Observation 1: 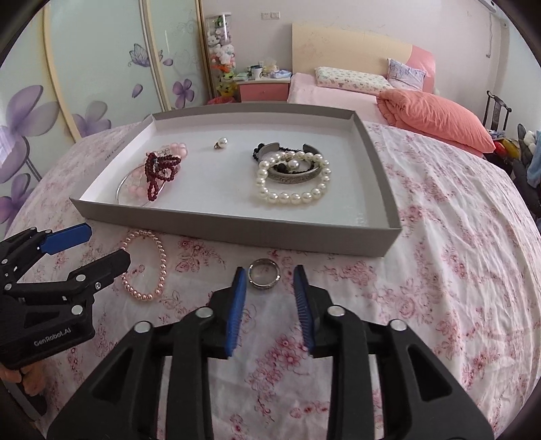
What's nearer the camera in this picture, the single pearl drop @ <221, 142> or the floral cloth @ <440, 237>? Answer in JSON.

{"result": "floral cloth"}

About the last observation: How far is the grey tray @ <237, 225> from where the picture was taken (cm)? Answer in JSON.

{"result_cm": 13.2}

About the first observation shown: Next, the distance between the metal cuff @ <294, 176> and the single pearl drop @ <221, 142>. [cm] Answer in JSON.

{"result_cm": 10.8}

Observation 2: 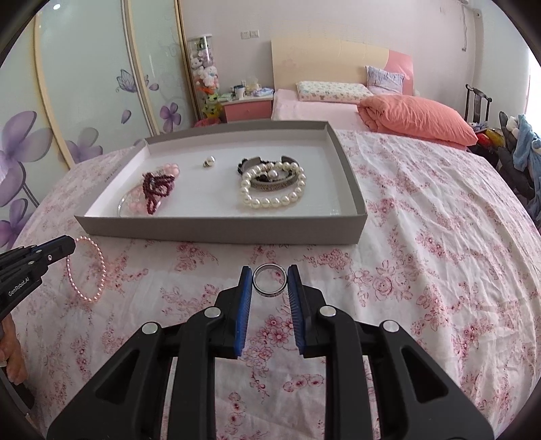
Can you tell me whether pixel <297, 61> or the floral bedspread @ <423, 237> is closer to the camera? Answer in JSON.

{"result": "floral bedspread @ <423, 237>"}

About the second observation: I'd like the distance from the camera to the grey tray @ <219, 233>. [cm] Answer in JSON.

{"result_cm": 16.5}

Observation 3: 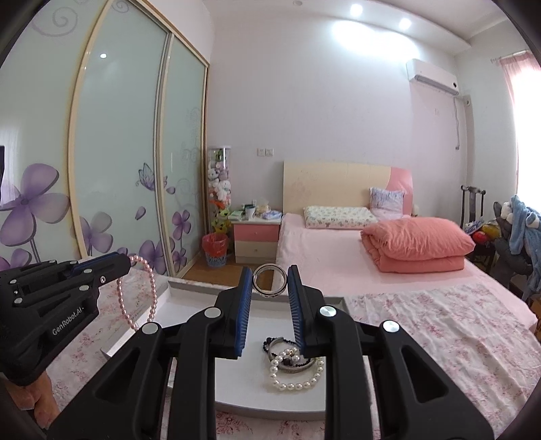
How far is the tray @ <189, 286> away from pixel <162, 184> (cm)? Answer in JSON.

{"result_cm": 134.1}

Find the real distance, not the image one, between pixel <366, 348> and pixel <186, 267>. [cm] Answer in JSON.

{"result_cm": 204.0}

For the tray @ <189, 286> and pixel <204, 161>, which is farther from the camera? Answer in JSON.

{"result": "pixel <204, 161>"}

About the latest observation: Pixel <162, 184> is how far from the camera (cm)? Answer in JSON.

{"result_cm": 144.0}

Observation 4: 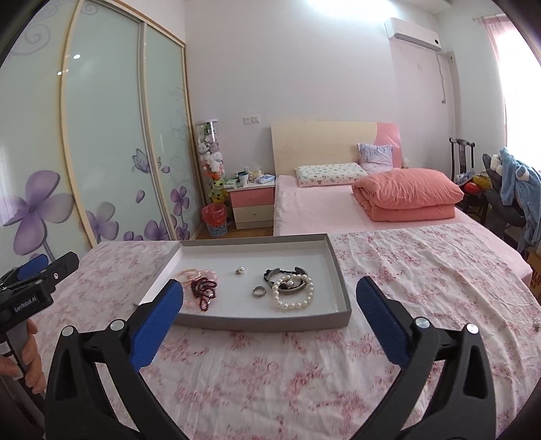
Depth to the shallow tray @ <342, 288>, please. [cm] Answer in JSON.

{"result_cm": 28.3}

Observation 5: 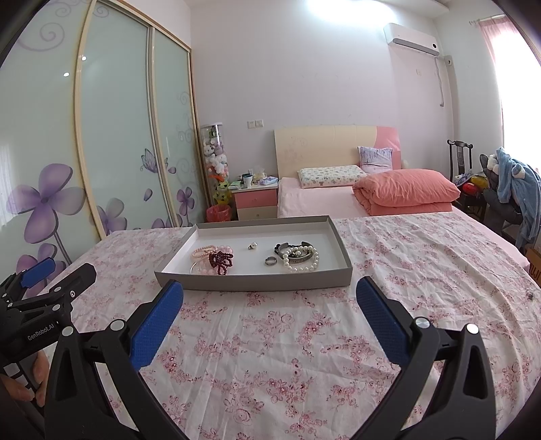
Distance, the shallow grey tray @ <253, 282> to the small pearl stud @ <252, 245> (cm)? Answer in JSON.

{"result_cm": 13.6}

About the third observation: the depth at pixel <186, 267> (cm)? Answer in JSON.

{"result_cm": 187.1}

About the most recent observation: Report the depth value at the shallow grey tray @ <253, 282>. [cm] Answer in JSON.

{"result_cm": 29.8}

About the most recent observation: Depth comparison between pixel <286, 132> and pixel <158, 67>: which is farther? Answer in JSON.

{"result": "pixel <286, 132>"}

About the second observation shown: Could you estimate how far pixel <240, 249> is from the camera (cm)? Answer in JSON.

{"result_cm": 17.4}

